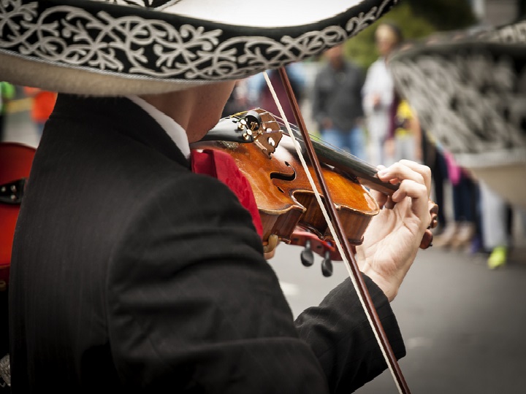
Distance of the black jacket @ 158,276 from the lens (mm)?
940
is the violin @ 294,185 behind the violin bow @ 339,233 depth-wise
yep
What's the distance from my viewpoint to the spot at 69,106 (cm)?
103.5
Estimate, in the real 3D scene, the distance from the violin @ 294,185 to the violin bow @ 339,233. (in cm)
27.4
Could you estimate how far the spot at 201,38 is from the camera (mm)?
929
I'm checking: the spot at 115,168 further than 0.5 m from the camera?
yep
